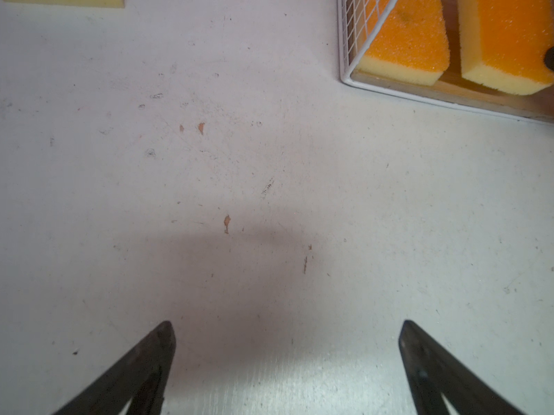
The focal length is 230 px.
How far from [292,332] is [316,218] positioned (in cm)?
6.9

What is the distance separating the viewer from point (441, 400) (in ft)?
0.253

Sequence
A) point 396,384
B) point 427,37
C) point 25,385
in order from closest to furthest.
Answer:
1. point 25,385
2. point 396,384
3. point 427,37

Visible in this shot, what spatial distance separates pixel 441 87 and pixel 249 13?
17.0cm

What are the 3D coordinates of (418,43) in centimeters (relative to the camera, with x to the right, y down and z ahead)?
(10.5, -11.4, 16.6)

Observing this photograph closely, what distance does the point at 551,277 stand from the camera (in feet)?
0.604

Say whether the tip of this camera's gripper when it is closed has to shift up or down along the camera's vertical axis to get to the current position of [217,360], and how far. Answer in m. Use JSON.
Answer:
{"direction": "down", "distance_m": 0.031}

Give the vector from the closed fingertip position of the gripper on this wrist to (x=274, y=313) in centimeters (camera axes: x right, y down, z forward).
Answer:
(-0.4, 1.1, 4.8)

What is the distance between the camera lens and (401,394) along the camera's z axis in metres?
0.146

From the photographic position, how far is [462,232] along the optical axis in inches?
7.01

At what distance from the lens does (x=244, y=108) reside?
16.8 cm

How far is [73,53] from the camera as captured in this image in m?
0.155

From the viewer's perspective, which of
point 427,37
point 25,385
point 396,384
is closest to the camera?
point 25,385

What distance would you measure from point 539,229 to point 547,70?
0.399 feet

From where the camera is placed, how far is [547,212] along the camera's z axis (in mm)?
198

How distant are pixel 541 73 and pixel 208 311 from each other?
293 mm

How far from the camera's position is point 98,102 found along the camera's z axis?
0.495ft

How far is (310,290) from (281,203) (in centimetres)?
5.6

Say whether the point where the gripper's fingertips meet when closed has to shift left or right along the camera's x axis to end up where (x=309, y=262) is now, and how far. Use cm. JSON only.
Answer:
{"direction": "right", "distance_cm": 1.8}

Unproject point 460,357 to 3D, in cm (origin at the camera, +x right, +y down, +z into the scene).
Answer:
(12.7, 9.7, 15.7)

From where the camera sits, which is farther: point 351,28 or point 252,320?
point 351,28

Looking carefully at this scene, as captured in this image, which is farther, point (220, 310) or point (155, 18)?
point (155, 18)

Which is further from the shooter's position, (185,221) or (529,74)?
(529,74)

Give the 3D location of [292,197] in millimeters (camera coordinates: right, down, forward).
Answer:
(11, -6, 160)

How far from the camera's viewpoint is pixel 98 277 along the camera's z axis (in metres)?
0.132

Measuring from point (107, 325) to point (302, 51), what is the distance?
218 millimetres

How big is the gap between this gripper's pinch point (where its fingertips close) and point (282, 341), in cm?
5.2
